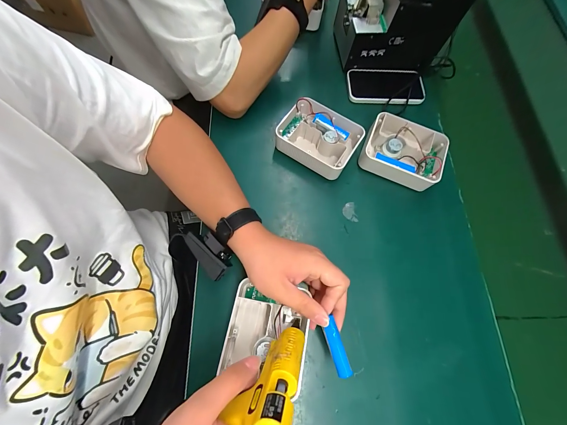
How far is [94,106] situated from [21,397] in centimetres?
27.9

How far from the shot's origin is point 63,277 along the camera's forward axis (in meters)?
0.244

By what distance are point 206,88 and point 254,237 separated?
0.251 meters

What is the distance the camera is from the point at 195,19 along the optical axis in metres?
0.331

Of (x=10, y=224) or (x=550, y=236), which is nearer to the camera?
(x=10, y=224)

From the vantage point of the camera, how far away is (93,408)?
0.310 m

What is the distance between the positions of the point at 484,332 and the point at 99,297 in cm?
53.1

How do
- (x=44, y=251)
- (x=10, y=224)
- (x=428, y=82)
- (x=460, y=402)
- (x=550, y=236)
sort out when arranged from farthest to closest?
(x=428, y=82) > (x=550, y=236) > (x=460, y=402) > (x=44, y=251) > (x=10, y=224)

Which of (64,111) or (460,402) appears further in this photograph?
(460,402)

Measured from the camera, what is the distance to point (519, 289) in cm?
39.9

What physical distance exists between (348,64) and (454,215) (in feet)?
1.115

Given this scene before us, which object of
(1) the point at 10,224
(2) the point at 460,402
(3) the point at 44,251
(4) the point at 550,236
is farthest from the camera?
(4) the point at 550,236

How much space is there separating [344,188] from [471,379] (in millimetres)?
324

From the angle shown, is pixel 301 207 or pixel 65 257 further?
pixel 301 207

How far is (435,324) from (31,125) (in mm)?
516

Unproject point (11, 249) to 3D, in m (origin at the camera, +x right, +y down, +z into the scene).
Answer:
(-0.223, 0.030, 0.203)

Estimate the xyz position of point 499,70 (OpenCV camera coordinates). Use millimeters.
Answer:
(451, -296, 517)

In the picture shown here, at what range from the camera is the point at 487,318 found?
1.177 feet

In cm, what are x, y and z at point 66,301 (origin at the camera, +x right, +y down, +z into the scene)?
(-21.9, 8.9, 24.9)

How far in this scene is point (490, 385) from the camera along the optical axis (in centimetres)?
34.0

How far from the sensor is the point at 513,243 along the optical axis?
428 mm

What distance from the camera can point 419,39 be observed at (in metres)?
0.446

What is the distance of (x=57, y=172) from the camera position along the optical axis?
9.47 inches
